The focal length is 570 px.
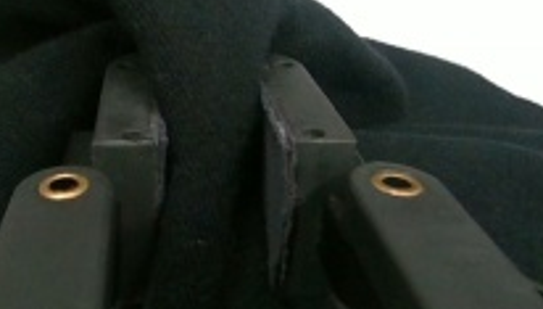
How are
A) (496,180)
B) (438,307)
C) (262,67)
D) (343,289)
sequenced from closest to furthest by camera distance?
(438,307)
(343,289)
(262,67)
(496,180)

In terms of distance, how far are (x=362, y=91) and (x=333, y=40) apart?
0.049ft

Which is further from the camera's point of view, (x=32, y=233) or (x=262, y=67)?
(x=262, y=67)

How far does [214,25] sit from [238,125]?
0.019 metres

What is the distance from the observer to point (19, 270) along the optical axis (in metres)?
0.060

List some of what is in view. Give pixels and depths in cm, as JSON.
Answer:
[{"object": "cloth", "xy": [209, 85], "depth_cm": 9.7}]

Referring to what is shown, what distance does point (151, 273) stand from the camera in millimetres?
87

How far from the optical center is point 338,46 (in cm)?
12.9

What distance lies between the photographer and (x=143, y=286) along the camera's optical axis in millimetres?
88

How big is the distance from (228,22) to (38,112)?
39mm

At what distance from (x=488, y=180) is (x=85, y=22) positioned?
8.9 cm

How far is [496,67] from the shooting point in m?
0.277

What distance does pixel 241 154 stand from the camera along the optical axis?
3.82 inches

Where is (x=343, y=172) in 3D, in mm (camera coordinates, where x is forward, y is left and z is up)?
(88, -10, -3)

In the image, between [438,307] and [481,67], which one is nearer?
[438,307]

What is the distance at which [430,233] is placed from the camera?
0.241 feet

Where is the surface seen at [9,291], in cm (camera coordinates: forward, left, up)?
(5.7, 2.8, -1.5)

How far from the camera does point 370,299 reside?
78 mm
